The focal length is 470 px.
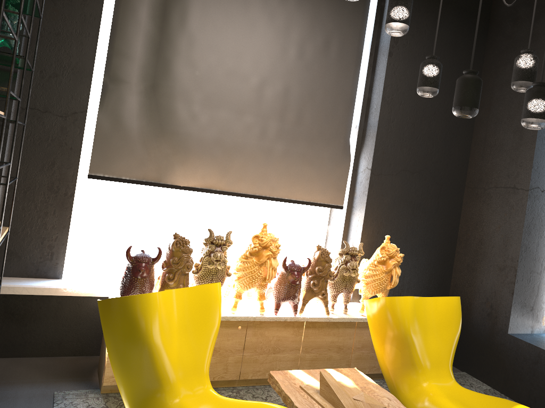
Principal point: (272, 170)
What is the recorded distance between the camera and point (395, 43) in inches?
163

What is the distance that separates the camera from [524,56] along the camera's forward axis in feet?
8.64

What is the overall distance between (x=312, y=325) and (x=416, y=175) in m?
1.71

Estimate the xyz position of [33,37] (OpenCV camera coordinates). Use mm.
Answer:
(-1626, -904, 3206)

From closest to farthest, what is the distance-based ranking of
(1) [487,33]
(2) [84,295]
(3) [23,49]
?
(3) [23,49] < (2) [84,295] < (1) [487,33]

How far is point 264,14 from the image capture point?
3.87 meters

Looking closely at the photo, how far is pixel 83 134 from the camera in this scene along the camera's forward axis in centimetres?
337

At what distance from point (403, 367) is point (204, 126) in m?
2.22

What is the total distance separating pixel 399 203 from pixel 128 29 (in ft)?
8.85

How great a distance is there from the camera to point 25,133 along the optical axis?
10.6ft

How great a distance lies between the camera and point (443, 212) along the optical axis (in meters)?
4.45

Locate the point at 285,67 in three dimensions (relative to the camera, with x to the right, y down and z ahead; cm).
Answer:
(11, -86, 397)

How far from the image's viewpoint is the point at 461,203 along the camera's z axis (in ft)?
14.9

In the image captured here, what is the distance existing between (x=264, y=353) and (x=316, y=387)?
652 millimetres

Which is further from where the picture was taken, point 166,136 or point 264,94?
point 264,94

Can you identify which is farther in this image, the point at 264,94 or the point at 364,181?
the point at 364,181

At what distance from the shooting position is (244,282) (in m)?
3.23

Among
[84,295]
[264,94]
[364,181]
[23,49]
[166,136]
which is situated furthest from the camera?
[364,181]

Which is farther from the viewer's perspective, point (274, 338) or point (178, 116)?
point (178, 116)

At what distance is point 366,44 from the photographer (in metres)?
4.35

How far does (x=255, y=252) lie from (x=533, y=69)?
79.6 inches

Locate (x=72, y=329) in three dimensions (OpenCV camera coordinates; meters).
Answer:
(-1.45, 1.16, 3.41)

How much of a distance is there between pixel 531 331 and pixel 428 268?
3.17ft
